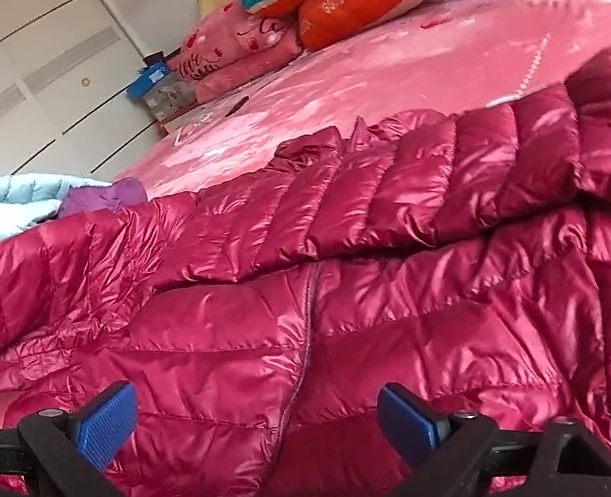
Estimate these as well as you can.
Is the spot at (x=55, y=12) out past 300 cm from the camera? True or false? False.
